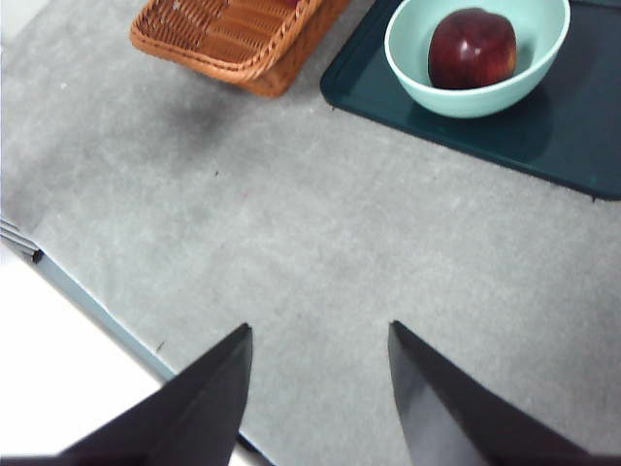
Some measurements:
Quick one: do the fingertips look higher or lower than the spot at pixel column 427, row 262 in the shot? Lower.
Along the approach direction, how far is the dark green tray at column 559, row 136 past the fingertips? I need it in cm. 20.7
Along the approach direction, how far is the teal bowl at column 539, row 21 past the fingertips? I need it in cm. 24.2
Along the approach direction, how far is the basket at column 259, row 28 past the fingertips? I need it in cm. 39.8
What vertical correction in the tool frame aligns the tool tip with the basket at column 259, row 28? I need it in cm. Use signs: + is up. +10.4
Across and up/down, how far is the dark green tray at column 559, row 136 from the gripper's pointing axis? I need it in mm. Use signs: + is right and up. (+168, +23)
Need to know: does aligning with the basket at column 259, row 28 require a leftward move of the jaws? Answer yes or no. Yes.
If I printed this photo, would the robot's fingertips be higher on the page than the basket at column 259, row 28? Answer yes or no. No.
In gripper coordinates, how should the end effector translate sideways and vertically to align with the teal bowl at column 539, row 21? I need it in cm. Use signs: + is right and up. (+15.8, +9.9)
